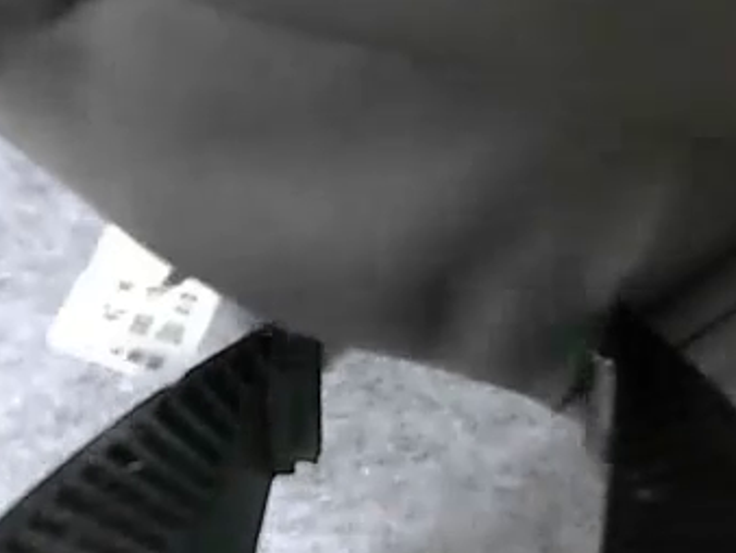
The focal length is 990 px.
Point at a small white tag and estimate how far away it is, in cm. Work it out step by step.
Position in the image: (133, 305)
Endpoints: (76, 283), (197, 347)
Apparent size = √((197 − 76)² + (347 − 283)²) = 137 px
True size ≈ 1.7 cm
Depth = focal length × true size / apparent size = 990 × 1.7 / 137 = 12.3 cm
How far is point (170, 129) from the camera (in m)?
0.104
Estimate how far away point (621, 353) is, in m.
0.112
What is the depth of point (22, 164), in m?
0.105
